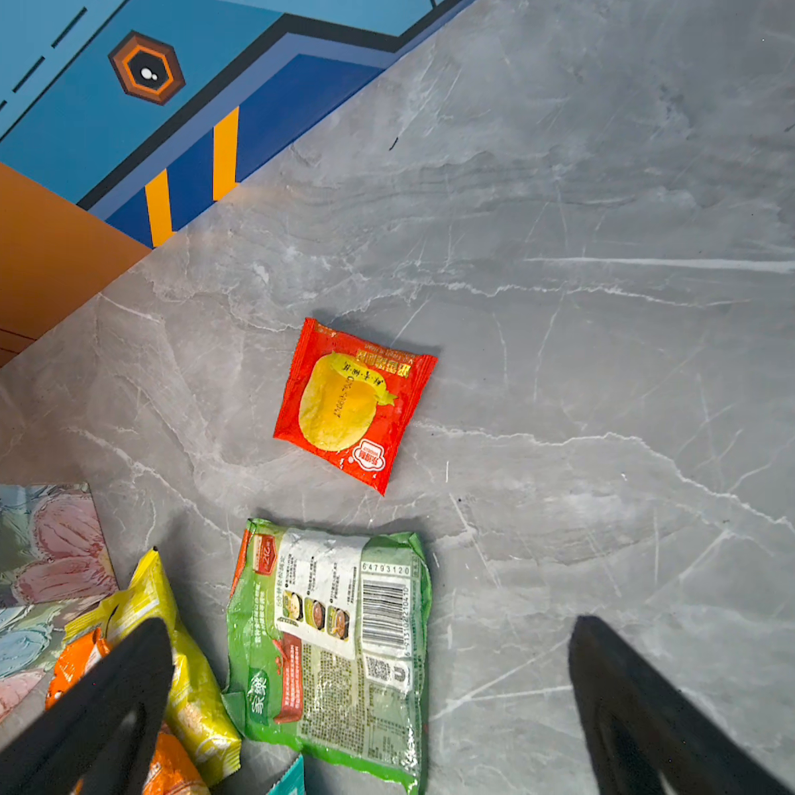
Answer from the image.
Relative to the jaws, the side-to-side position of the yellow packet located at (200,721) is 10.8cm left.
In the wrist view, the vertical jog that puts the tool tip in line with the yellow packet located at (200,721) is 21.3cm down.
Ignoring sideways offset, the green packet located at (332,597) is ahead of the fingertips along the gripper's pointing direction by 12.4cm.
Taken left-right from the claw, the red snack packet located at (354,385) is located 1.2cm left.
The sideways correction needed to align the end effector with the green packet located at (332,597) is 2.4cm left.
